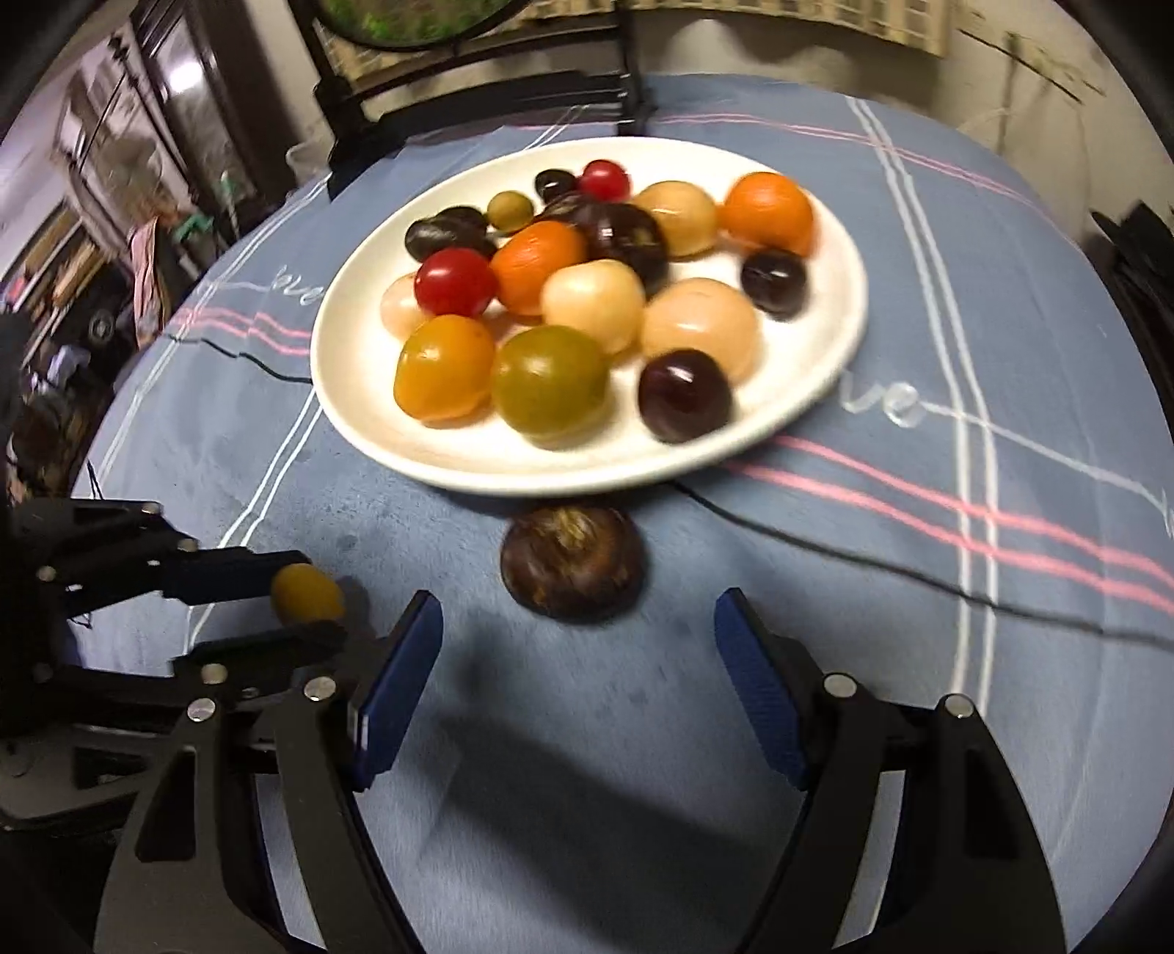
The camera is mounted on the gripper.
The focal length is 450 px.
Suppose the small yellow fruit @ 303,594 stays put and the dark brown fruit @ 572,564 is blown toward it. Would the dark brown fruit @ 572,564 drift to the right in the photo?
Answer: no
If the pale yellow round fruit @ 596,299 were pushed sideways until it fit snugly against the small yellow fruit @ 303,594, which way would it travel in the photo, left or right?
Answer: left
